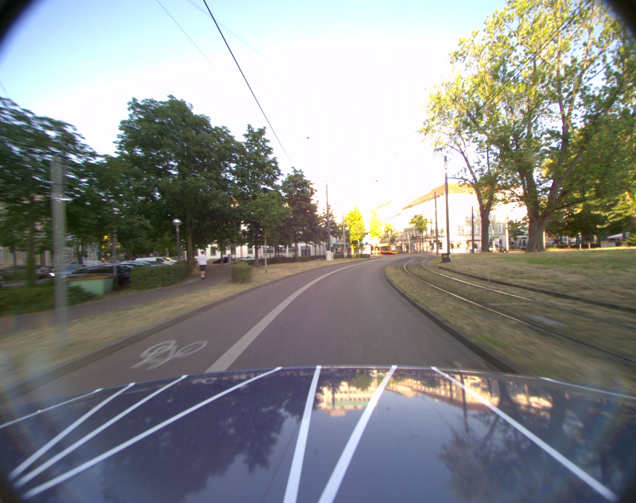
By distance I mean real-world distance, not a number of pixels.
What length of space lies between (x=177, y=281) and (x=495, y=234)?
272ft

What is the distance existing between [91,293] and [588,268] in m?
21.3

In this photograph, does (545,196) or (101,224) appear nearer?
(101,224)

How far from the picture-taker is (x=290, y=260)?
1117 inches

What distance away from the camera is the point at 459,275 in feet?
39.0

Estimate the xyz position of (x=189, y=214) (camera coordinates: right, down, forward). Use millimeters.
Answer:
(-8895, -2710, 15318)

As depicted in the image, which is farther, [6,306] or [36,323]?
[6,306]

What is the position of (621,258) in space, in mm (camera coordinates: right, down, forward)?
(16280, 227, 12010)

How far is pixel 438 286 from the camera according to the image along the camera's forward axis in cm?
927

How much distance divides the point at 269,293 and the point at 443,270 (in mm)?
12018

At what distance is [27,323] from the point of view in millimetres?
6298

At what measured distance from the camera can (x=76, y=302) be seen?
7962mm

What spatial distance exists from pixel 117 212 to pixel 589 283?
59.2ft

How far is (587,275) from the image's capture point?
8058 mm

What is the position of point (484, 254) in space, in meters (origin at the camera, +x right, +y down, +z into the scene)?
(18.38, 0.01, 24.78)

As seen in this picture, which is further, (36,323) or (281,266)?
(281,266)

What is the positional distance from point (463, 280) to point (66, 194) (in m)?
18.3

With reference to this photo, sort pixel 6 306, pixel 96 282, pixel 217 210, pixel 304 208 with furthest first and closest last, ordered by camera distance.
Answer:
pixel 304 208
pixel 217 210
pixel 96 282
pixel 6 306

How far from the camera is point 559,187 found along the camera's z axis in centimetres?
1790

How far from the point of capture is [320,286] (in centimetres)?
1046

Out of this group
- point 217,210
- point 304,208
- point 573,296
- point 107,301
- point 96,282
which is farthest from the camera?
point 304,208

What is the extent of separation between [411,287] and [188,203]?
14280 mm

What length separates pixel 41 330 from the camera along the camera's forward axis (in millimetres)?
5545
